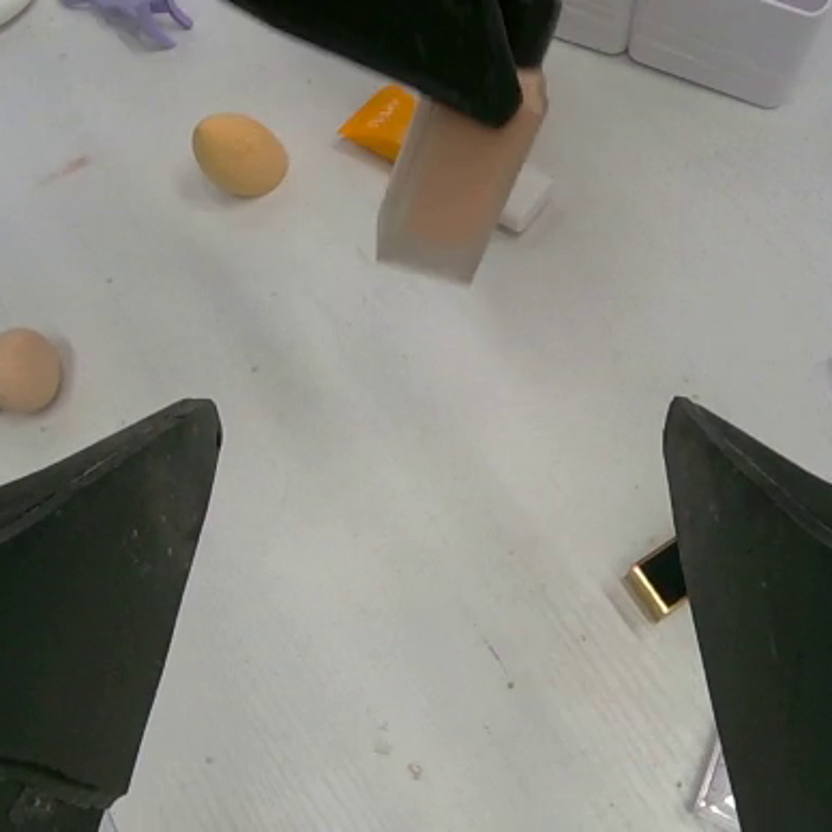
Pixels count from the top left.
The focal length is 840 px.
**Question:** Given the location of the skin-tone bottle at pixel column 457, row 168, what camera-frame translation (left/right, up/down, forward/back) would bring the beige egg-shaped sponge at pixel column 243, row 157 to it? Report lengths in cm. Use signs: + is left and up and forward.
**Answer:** [-11.2, -4.2, -19.2]

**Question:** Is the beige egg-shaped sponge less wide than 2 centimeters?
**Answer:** no

